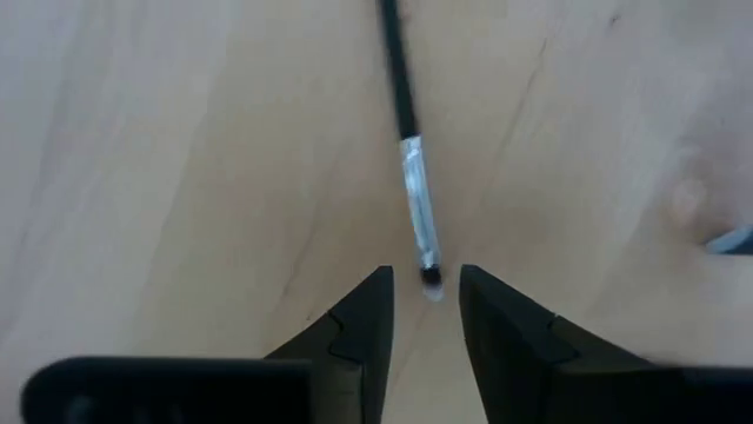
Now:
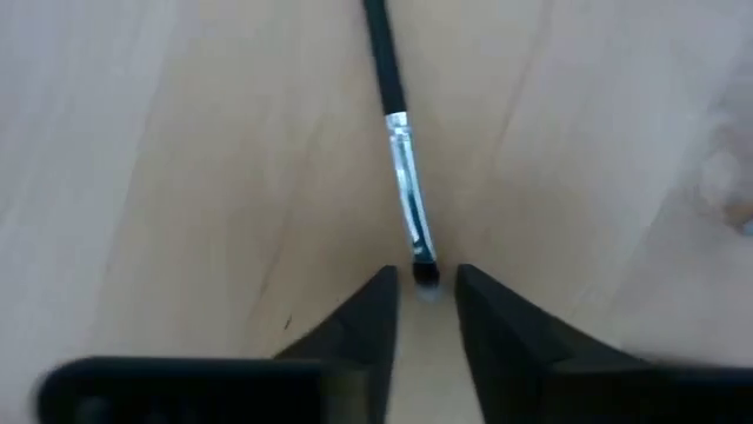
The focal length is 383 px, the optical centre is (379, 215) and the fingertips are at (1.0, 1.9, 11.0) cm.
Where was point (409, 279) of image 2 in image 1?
[416, 281]
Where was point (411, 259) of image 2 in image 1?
[418, 264]
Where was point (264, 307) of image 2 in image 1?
[285, 309]
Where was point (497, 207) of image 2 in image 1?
[495, 220]
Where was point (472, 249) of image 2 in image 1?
[472, 255]
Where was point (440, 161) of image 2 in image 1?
[448, 178]
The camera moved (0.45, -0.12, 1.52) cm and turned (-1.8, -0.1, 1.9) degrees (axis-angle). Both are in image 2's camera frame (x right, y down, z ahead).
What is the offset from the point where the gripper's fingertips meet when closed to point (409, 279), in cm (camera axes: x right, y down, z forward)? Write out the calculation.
In image 1: (416, 281)
Lens distortion: small
With the camera's turn undone = (416, 281) rotated by (1.8, 0.1, -1.9) degrees = (418, 267)
Disparity in y = 267 - 279 = -12 px
Pixels from centre = 267 - 215 = 52 px
Depth = (focal length × move down - pixels from centre × move ahead) / disparity = (383 × (-0.12) - 52 × 1.52) / (-12) = (-45.96 - 79.04) / (-12) = -125 / (-12) = 10.4 cm
Right of the camera = (x - centre x) × depth / focal length = (409 - 379) × 10.4 / 383 = 0.8 cm
Down from the camera = (y - centre y) × depth / focal length = (279 - 215) × 10.4 / 383 = 1.7 cm
Offset = (right, down, depth) - fingertips = (0.8, 1.7, 10.4) - (1.0, 1.9, 11.0) = (-0.2, -0.2, -0.6) cm
Between the fingers? yes
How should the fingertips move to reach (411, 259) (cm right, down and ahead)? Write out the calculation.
In image 1: (418, 264)
Lens distortion: small
With the camera's turn undone = (418, 264) rotated by (1.8, 0.1, -1.9) degrees = (420, 251)
Disparity in x = 420 - 411 = 9 px, too small to triangulate
Depth ≈ 10.5 cm
Right of the camera = (x - centre x) × depth / focal length = (411 - 379) × 10.5 / 383 = 0.9 cm
Down from the camera = (y - centre y) × depth / focal length = (259 - 215) × 10.5 / 383 = 1.2 cm
Offset = (right, down, depth) - fingertips = (0.9, 1.2, 10.5) - (1.0, 1.9, 11.0) = (-0.1, -0.7, -0.5) cm
Between the fingers? yes
